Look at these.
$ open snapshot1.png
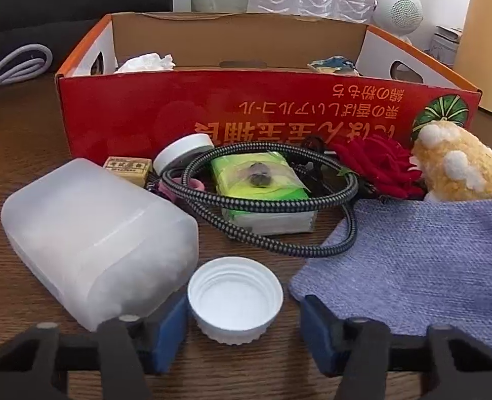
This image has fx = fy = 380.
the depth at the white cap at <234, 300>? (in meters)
Its depth is about 0.152 m.
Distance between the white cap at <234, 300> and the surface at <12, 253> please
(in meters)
roughly 0.136 m
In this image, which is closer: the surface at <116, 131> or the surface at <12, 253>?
The nearer one is the surface at <12, 253>.
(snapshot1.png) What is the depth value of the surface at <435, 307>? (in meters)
The depth is 0.168 m.
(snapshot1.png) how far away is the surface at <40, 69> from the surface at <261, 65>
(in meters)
approx 0.282 m
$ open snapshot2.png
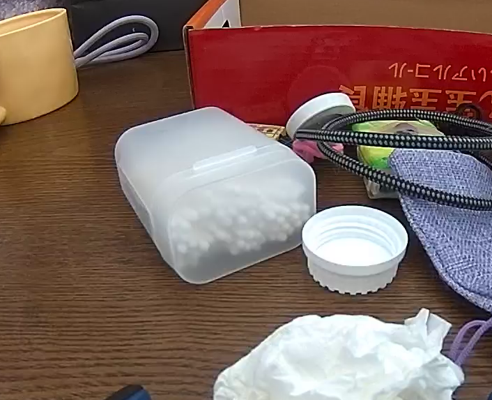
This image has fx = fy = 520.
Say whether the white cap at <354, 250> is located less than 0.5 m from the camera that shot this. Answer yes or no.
Yes.
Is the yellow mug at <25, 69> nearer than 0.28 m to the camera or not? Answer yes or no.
No.
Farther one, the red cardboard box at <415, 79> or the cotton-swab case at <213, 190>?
I think the red cardboard box.
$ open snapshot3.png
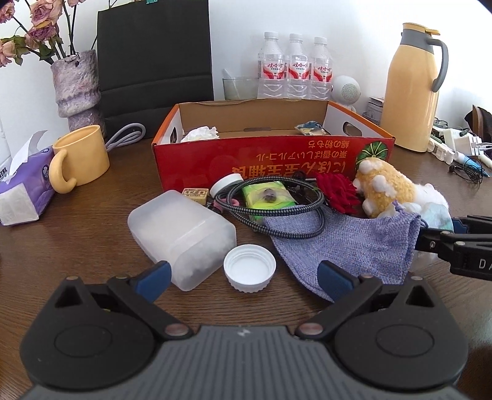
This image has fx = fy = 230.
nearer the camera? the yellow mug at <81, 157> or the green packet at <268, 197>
That would be the green packet.
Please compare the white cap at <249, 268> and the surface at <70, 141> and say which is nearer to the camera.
The white cap at <249, 268> is closest.
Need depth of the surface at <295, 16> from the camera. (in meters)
About 0.426 m.
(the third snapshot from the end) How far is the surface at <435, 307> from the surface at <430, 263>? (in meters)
About 0.024 m, straight-line.
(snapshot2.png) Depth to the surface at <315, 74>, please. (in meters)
Estimated at 0.304 m.
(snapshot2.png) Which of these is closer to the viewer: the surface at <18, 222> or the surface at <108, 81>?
The surface at <18, 222> is closer.
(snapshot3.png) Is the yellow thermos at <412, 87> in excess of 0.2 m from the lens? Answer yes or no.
Yes.
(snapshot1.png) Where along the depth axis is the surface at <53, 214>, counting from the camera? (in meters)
About 0.157 m from the camera.
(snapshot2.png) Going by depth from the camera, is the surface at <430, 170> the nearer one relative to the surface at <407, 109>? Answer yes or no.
Yes.
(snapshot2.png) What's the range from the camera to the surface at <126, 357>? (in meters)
Roughly 0.179 m from the viewpoint.
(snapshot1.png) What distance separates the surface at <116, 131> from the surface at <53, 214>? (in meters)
0.102 m or so.
